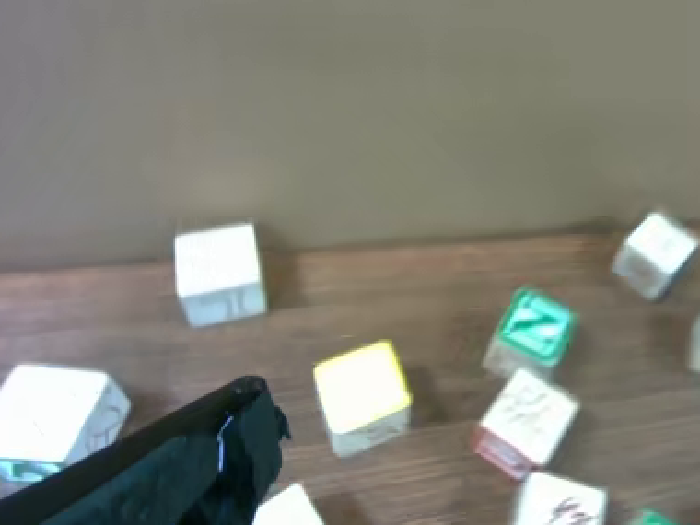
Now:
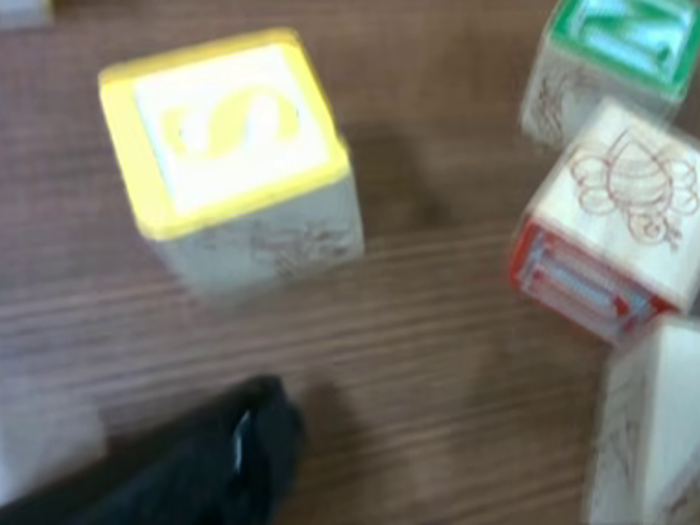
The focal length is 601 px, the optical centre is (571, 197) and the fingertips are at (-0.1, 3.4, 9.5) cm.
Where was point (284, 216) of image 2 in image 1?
[379, 423]
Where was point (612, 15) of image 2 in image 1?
[527, 320]
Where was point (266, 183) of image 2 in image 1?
[377, 412]
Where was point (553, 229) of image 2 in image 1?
[491, 429]
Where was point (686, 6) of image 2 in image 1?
[564, 314]
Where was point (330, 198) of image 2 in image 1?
[399, 415]
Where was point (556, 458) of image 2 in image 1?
out of view
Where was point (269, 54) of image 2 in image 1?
[379, 350]
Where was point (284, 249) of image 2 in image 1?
[376, 435]
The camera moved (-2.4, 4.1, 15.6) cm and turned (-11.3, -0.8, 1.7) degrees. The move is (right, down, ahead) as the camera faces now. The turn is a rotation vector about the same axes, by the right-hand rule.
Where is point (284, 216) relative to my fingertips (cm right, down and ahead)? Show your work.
Match in image 1: (379, 423)
Lens distortion: small
Corrected for the turn = (379, 423) rotated by (11.3, 0.8, -1.7) degrees = (403, 300)
Disparity in x = 403 - 284 = 119 px
Pixels from centre = 403 - 571 = -168 px
Depth = (focal length · move right - pixels from centre · move ahead) / disparity = (601 · (-2.4) - (-168) · 15.6) / 119 = (-1442.4 - (-2620.8)) / 119 = 1178.4 / 119 = 9.9 cm
Right of the camera = (x - centre x) · depth / focal length = (284 - 571) · 9.9 / 601 = -4.7 cm
Down from the camera = (y - centre y) · depth / focal length = (216 - 197) · 9.9 / 601 = 0.3 cm
From the fingertips = (right, down, depth) - fingertips = (-4.7, 0.3, 9.9) - (-0.1, 3.4, 9.5) = (-4.6, -3.1, 0.4) cm
If I closed now, would that point be between the fingertips? no
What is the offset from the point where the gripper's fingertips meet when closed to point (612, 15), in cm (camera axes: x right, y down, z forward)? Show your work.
Match in image 1: (527, 320)
Lens distortion: small
Corrected for the turn = (527, 320) rotated by (11.3, 0.8, -1.7) degrees = (538, 201)
Disparity in y = 201 - 15 = 186 px
Pixels from centre = 201 - 197 = 4 px
Depth = (focal length · move down - pixels from centre · move ahead) / disparity = (601 · 4.1 - 4 · 15.6) / 186 = (2464.1 - 62.4) / 186 = 2401.7 / 186 = 12.9 cm
Right of the camera = (x - centre x) · depth / focal length = (612 - 571) · 12.9 / 601 = 0.9 cm
Down from the camera = (y - centre y) · depth / focal length = (15 - 197) · 12.9 / 601 = -3.9 cm
From the fingertips = (right, down, depth) - fingertips = (0.9, -3.9, 12.9) - (-0.1, 3.4, 9.5) = (1.0, -7.3, 3.4) cm
If I closed now, would that point be between the fingertips? no
